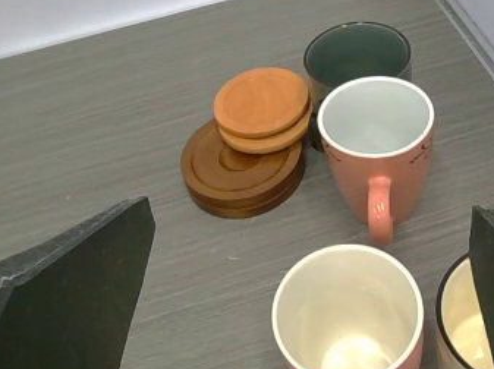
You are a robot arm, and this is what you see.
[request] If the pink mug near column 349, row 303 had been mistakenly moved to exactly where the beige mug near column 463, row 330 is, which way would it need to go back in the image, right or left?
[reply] left
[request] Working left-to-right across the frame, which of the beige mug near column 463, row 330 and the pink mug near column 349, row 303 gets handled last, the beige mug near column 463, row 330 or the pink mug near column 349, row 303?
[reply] the beige mug
